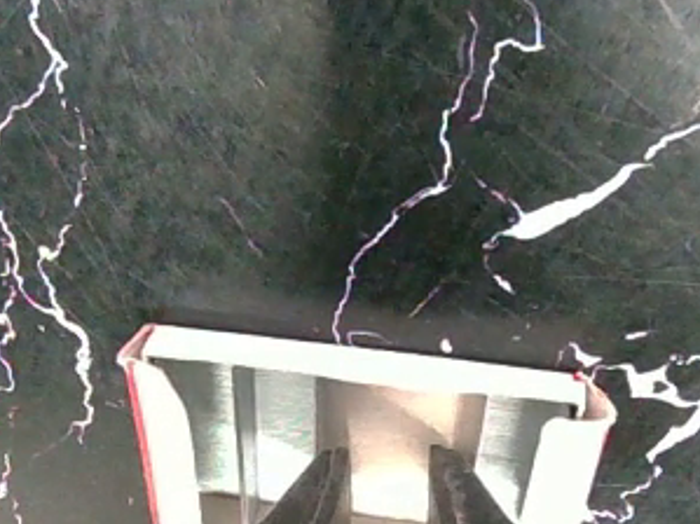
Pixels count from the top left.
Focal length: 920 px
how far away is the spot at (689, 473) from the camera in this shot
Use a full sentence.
The camera is separated from the spot at (689, 473) by 14.3 centimetres.
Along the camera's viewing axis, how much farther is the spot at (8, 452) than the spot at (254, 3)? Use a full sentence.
With the spot at (254, 3) set to zero depth, the spot at (8, 452) sits at 5.1 centimetres.
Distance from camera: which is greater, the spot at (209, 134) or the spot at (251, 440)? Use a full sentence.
Seen from the camera, of the spot at (209, 134) and the spot at (251, 440) the further one is the spot at (251, 440).
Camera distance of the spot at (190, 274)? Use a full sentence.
Looking through the camera, the spot at (190, 274) is about 14.0 centimetres away.
